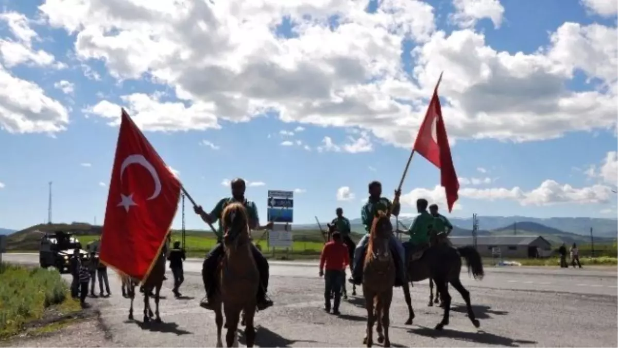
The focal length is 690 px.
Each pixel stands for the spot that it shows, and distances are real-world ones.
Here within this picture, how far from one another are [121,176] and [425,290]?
16173 millimetres

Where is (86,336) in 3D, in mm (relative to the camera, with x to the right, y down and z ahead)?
(-4679, 3418, 14414)

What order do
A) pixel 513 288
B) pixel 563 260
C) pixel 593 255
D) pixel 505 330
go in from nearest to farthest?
1. pixel 505 330
2. pixel 513 288
3. pixel 563 260
4. pixel 593 255

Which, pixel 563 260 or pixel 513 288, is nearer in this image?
pixel 513 288

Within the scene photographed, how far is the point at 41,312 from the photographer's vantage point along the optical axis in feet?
67.8

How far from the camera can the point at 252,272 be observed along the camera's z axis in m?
9.82

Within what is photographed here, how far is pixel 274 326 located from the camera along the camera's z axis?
49.8 feet

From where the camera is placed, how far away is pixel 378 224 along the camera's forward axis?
11336 mm

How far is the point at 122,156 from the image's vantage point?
38.9ft

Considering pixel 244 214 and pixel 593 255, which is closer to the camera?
pixel 244 214

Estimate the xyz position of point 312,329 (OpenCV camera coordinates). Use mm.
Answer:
(82, 3311, 14656)

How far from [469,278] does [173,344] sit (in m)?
22.9

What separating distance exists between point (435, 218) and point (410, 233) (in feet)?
5.52

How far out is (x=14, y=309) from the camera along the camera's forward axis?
63.6 feet

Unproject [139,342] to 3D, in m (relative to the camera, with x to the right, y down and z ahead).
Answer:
(-3.28, 3.26, 13.29)

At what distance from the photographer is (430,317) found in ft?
53.7

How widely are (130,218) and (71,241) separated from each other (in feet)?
138

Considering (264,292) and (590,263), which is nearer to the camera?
(264,292)

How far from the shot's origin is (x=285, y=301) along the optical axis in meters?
21.4

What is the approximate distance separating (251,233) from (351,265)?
6.40 metres

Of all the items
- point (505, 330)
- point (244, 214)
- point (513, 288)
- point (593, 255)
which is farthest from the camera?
point (593, 255)

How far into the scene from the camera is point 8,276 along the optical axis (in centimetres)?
3569

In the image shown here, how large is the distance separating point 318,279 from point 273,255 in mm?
43255
